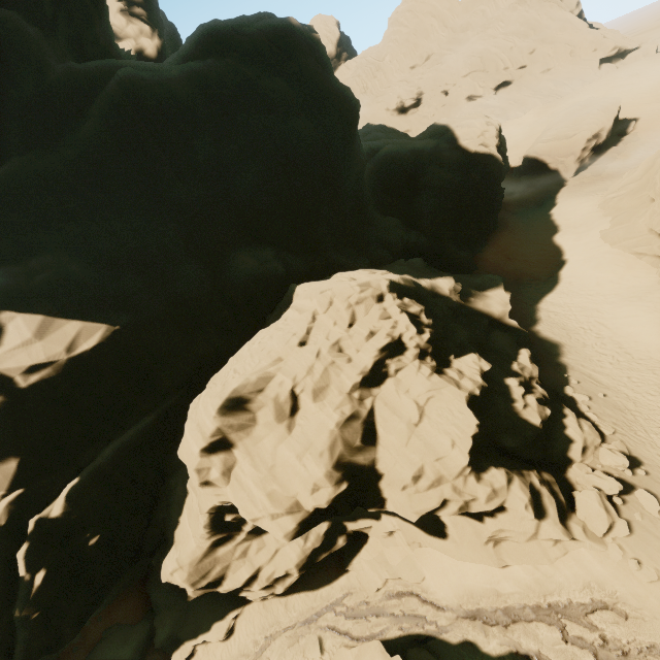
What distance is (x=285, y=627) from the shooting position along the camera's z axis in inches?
619

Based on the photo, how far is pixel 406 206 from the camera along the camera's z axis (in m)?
35.0

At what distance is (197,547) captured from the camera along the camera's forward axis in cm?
1455

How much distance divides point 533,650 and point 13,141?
37383 millimetres

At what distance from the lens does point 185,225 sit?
75.6 ft

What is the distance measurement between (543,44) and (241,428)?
77086mm

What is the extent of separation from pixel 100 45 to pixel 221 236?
20.7 meters

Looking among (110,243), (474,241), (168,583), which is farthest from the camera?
(474,241)

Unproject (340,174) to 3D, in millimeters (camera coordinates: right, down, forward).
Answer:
(865, -12397, 26359)

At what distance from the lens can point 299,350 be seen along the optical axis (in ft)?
47.1

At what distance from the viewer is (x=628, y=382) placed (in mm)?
18953

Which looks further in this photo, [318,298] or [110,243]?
[110,243]

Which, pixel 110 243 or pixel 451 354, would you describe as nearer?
pixel 451 354

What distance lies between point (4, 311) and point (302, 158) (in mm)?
19422

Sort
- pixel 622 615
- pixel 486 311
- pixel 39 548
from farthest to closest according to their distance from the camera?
1. pixel 486 311
2. pixel 39 548
3. pixel 622 615

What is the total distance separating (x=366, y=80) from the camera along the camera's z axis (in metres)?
70.0

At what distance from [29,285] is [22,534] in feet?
36.3

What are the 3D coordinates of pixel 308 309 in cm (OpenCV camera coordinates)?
(-101, -96, 1577)

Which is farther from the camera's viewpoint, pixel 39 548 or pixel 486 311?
pixel 486 311

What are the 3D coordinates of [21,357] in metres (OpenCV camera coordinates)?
(-13.24, 1.17, 14.15)

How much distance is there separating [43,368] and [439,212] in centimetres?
3223

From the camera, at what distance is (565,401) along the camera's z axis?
727 inches

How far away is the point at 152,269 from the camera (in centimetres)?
2008
